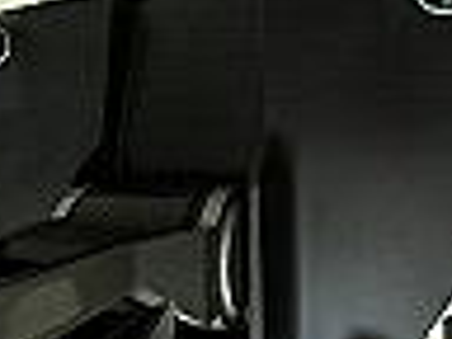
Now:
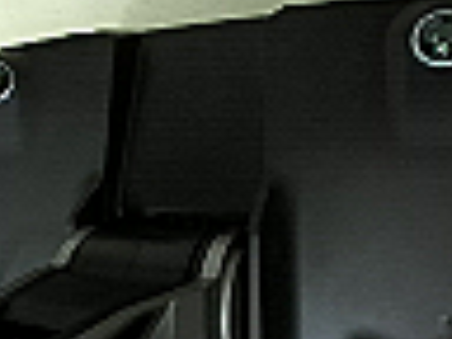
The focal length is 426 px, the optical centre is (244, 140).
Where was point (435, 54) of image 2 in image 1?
[437, 2]
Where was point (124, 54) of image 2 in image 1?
[121, 14]
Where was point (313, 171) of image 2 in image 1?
[312, 125]
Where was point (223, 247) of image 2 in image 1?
[223, 196]
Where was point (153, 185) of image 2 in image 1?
[152, 146]
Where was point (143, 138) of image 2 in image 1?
[142, 100]
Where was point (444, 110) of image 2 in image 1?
[446, 61]
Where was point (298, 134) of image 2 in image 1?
[298, 88]
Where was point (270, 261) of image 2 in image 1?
[270, 215]
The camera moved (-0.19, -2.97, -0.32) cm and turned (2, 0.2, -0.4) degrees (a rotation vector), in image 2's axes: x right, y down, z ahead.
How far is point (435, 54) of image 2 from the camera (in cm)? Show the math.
Same point in image 1: (437, 2)
Lens distortion: small
Without the rotation = (437, 2) rotated by (-2, -0.2, 0.4) degrees = (434, 20)
Disparity in y = 20 - 54 = -34 px
Pixels from centre = 20 - 140 = -120 px
Depth = (focal length * move down - pixels from centre * move ahead) / disparity = (426 * (-2.97) - (-120) * (-0.32)) / (-34) = (-1265.22 - 38.4) / (-34) = -1303.62 / (-34) = 38.3 cm
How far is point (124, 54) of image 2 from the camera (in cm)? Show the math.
Same point in image 1: (121, 14)
Lens distortion: small
Without the rotation = (121, 14) rotated by (-2, -0.2, 0.4) degrees = (121, 29)
Disparity in y = 29 - 54 = -25 px
Pixels from centre = 29 - 140 = -111 px
Depth = (focal length * move down - pixels from centre * move ahead) / disparity = (426 * (-2.97) - (-111) * (-0.32)) / (-25) = (-1265.22 - 35.52) / (-25) = -1300.74 / (-25) = 52.0 cm
